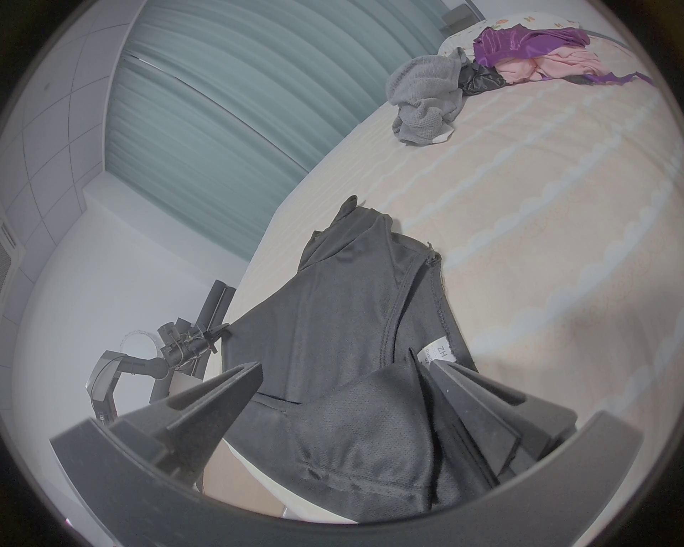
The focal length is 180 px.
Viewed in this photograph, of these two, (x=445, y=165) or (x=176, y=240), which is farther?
(x=176, y=240)

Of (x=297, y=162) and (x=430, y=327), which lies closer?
(x=430, y=327)

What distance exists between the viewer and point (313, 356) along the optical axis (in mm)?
209

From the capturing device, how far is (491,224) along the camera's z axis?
0.427ft

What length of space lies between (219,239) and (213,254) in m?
0.224

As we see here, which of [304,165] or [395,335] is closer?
[395,335]

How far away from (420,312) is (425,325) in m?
0.012

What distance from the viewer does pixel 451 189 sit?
0.595 ft

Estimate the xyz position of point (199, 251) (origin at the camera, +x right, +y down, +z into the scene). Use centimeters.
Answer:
(-181.4, -27.5, 199.1)

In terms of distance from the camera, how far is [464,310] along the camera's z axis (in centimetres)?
12.0

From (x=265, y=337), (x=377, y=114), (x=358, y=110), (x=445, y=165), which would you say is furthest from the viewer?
(x=358, y=110)

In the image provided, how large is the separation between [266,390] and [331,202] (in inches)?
16.98

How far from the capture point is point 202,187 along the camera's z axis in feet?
5.170

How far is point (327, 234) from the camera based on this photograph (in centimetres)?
31.5

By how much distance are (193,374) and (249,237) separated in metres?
1.736

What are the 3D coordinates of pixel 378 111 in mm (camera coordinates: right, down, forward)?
(195, -860, 779)

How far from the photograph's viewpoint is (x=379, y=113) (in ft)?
2.348

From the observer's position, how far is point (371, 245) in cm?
22.6

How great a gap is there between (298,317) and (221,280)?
238.6cm

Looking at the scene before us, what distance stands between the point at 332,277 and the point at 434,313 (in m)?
0.154

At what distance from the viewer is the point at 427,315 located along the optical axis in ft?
0.449

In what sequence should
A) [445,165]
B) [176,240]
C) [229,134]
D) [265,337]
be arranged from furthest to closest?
1. [176,240]
2. [229,134]
3. [265,337]
4. [445,165]

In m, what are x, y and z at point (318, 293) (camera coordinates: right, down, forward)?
(-0.034, 0.031, 0.269)
